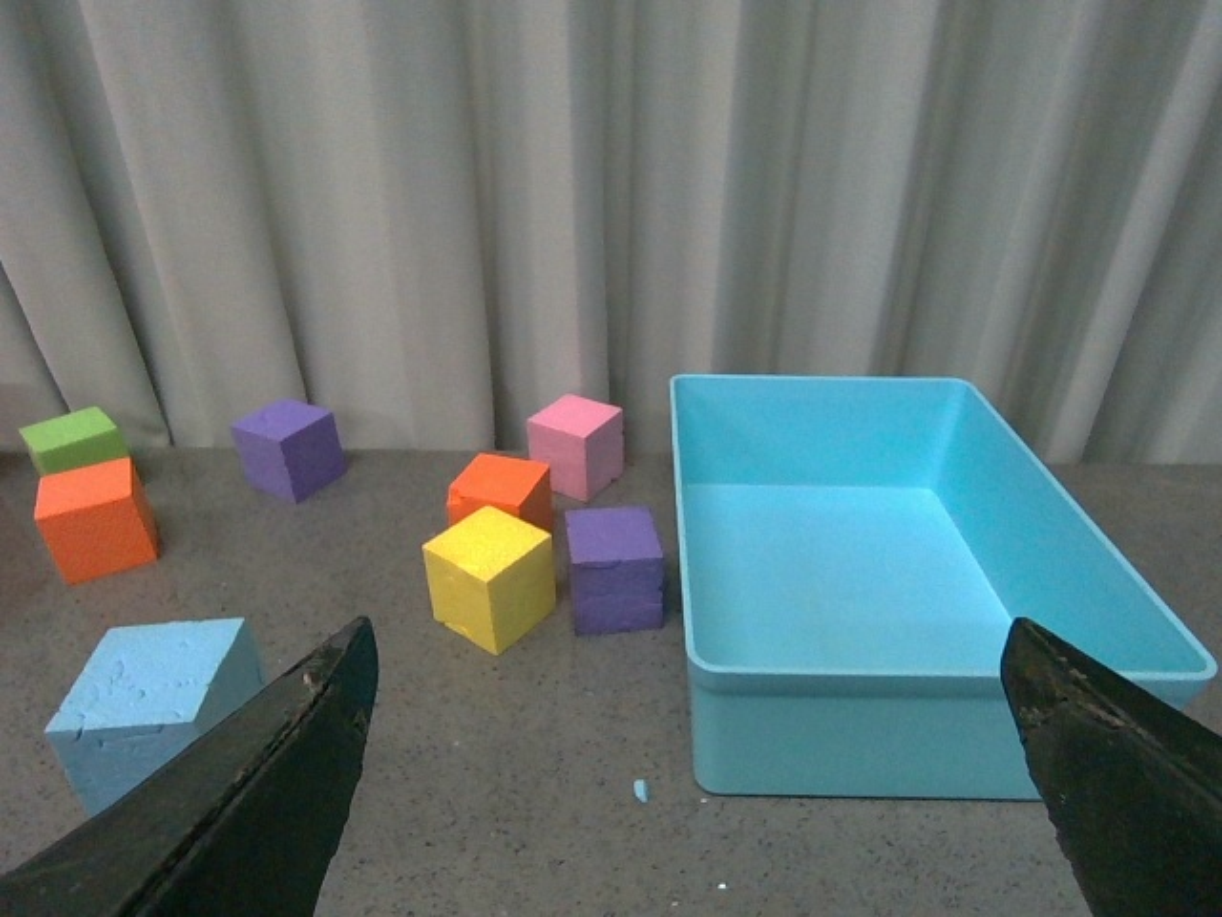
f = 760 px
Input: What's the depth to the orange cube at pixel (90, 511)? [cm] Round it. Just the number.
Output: 53
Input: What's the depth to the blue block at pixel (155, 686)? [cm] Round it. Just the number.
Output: 33
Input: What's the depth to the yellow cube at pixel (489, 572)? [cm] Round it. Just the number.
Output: 46
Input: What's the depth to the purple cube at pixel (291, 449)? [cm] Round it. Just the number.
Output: 63
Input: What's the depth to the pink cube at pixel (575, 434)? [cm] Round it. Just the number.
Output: 63
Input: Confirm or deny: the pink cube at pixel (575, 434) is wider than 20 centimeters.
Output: nope
